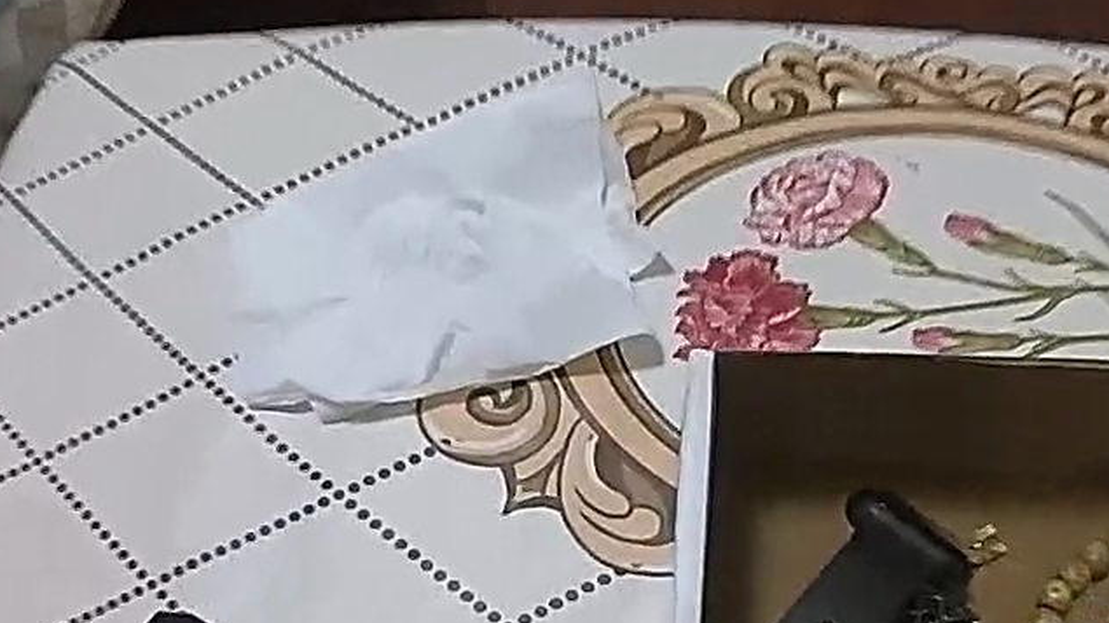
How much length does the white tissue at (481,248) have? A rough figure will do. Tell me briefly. Around 5 inches, longest side.
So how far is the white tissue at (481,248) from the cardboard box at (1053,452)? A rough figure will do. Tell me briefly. Best guess: 7 inches.
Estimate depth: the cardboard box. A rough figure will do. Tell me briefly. Roughly 11 inches from the viewpoint.
